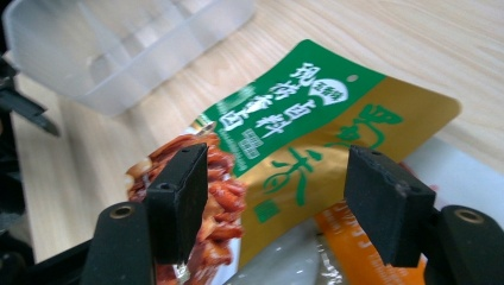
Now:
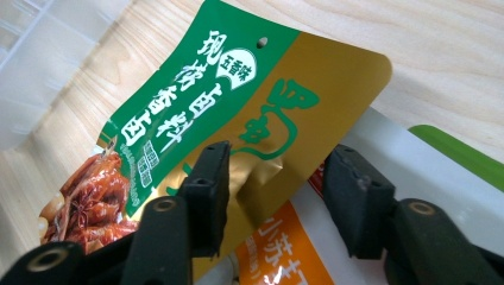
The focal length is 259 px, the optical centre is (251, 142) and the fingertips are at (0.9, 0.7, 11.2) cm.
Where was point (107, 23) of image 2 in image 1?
[216, 40]
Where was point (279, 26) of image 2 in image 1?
[369, 70]
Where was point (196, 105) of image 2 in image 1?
[291, 111]
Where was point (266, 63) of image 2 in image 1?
[357, 92]
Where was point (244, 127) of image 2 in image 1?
[339, 130]
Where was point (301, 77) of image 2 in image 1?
[387, 105]
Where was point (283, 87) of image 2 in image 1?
[372, 109]
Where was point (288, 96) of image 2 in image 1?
[376, 115]
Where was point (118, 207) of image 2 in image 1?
[223, 170]
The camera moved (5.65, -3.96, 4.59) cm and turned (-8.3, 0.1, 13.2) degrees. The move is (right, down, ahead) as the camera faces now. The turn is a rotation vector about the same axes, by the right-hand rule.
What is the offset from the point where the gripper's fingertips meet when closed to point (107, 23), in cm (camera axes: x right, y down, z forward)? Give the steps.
Match in image 1: (216, 40)
Lens distortion: small
Without the rotation = (216, 40) rotated by (8.3, -0.1, -13.2) degrees = (185, 6)
Disparity in x = 185 - 107 = 78 px
Pixels from centre = 185 - 251 = -66 px
Depth = (focal length * move right - pixels from centre * move ahead) / disparity = (259 * 5.65 - (-66) * 4.59) / 78 = (1463.35 - (-302.94)) / 78 = 1766.29 / 78 = 22.6 cm
Right of the camera: about -12.7 cm
Down from the camera: about -10.5 cm
Offset = (right, down, depth) - fingertips = (-12.7, -10.5, 22.6) - (0.9, 0.7, 11.2) = (-13.6, -11.2, 11.4) cm
Between the fingers? no
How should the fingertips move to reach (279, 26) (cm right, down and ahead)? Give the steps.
Match in image 1: (369, 70)
Lens distortion: small
Without the rotation = (369, 70) rotated by (8.3, -0.1, -13.2) degrees = (350, 1)
Disparity in x = 350 - 279 = 71 px
Pixels from centre = 350 - 251 = 99 px
Depth = (focal length * move right - pixels from centre * move ahead) / disparity = (259 * 5.65 - 99 * 4.59) / 71 = (1463.35 - 454.41) / 71 = 1008.94 / 71 = 14.2 cm
Right of the camera = (x - centre x) * depth / focal length = (279 - 251) * 14.2 / 259 = 1.5 cm
Down from the camera = (y - centre y) * depth / focal length = (26 - 142) * 14.2 / 259 = -6.4 cm
Offset = (right, down, depth) - fingertips = (1.5, -6.4, 14.2) - (0.9, 0.7, 11.2) = (0.6, -7.1, 3.0) cm
Between the fingers? no
